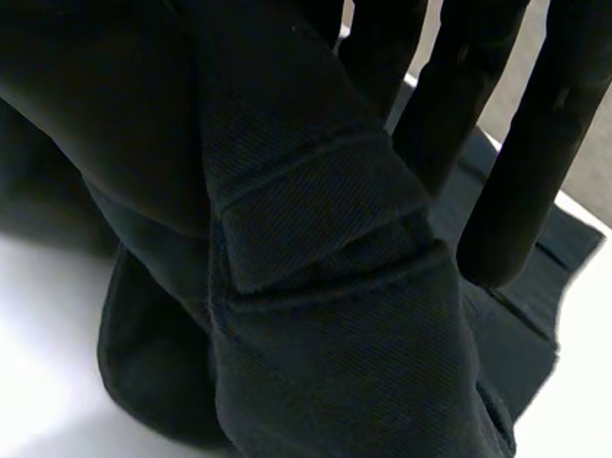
Prompt: Report the depth value at point column 78, row 457. Give it in millimetres. Use a full sentence.
Response: In this image, the depth of point column 78, row 457 is roughly 227 mm.

Prompt: Let me know whether point column 25, row 396 is farther from the camera than 400 mm. Write 1 for yes and 0 for no.
Response: 0

Prompt: How far does the camera sit from point column 5, row 357, in millimetres? Use a full sentence.
Response: The camera is separated from point column 5, row 357 by 242 mm.

Prompt: I'd like the distance from the camera to point column 5, row 426. Give it in millimetres. Use a full sentence.
Response: Looking through the camera, point column 5, row 426 is about 225 mm away.

